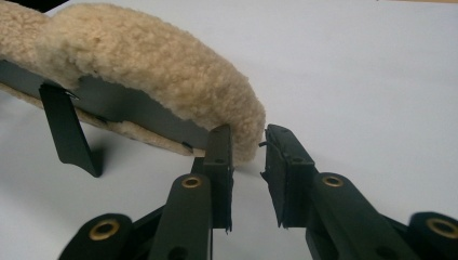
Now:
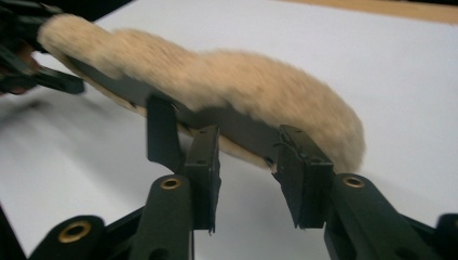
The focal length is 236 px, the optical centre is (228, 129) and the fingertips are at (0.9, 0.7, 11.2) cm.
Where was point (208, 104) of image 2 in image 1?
[71, 76]
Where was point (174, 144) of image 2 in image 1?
[81, 140]
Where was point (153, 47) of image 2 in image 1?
[3, 14]
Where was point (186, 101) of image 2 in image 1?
[51, 77]
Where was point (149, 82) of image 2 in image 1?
[7, 59]
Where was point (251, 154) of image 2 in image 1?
[170, 141]
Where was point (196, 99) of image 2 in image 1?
[53, 70]
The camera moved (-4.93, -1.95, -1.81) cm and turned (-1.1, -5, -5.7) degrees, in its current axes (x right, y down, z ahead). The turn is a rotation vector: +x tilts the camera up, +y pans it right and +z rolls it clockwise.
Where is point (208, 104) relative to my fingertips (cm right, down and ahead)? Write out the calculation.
Same point in image 1: (71, 76)
Lens distortion: small
With the camera's turn undone = (71, 76) rotated by (1.1, 5, 5.7) degrees = (104, 60)
Disparity in x = 104 − 208 = -104 px
Pixels from centre = 104 − 228 = -124 px
Depth = (focal length × move right − pixels from centre × move ahead) ÷ disparity = (236 × (-4.93) − (-124) × (-1.81)) ÷ (-104) = (-1163.48 − 224.44) ÷ (-104) = -1387.92 ÷ (-104) = 13.3 cm
Right of the camera = (x − centre x) × depth ÷ focal length = (208 − 228) × 13.3 ÷ 236 = -1.1 cm
Down from the camera = (y − centre y) × depth ÷ focal length = (104 − 129) × 13.3 ÷ 236 = -1.4 cm
From the fingertips = (right, down, depth) − fingertips = (-1.1, -1.4, 13.3) − (0.9, 0.7, 11.2) = (-2.0, -2.1, 2.1) cm
Between the fingers? no
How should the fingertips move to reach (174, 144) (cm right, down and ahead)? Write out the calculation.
Same point in image 1: (81, 140)
Lens distortion: small
With the camera's turn undone = (81, 140) rotated by (1.1, 5, 5.7) degrees = (108, 122)
Disparity in x = 108 − 174 = -66 px
Pixels from centre = 108 − 228 = -120 px
Depth = (focal length × move right − pixels from centre × move ahead) ÷ disparity = (236 × (-4.93) − (-120) × (-1.81)) ÷ (-66) = (-1163.48 − 217.2) ÷ (-66) = -1380.68 ÷ (-66) = 20.9 cm
Right of the camera = (x − centre x) × depth ÷ focal length = (174 − 228) × 20.9 ÷ 236 = -4.8 cm
Down from the camera = (y − centre y) × depth ÷ focal length = (144 − 129) × 20.9 ÷ 236 = 1.3 cm
From the fingertips = (right, down, depth) − fingertips = (-4.8, 1.3, 20.9) − (0.9, 0.7, 11.2) = (-5.7, 0.6, 9.7) cm
Between the fingers? no
